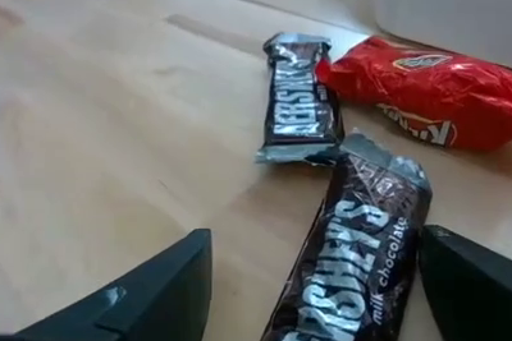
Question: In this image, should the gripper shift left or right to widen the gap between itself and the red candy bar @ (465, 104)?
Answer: Left.

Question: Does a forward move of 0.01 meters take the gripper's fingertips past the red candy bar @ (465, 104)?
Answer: Nope.

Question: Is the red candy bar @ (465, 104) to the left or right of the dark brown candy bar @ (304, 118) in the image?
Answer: Right.

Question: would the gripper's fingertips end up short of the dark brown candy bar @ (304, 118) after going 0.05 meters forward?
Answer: Nope.

